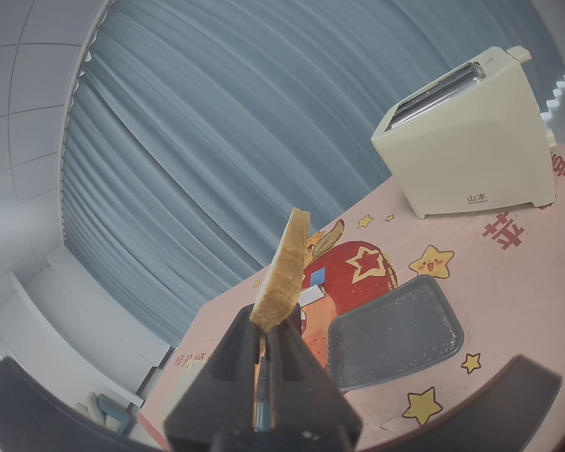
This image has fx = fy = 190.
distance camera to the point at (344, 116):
0.77 meters.
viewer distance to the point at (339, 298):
0.30 meters.
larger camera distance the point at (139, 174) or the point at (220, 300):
The point at (139, 174).
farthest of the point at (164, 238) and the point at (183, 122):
The point at (164, 238).
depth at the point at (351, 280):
0.31 meters.
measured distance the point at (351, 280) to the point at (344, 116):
0.78 meters.
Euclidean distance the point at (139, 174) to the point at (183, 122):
0.56 meters.
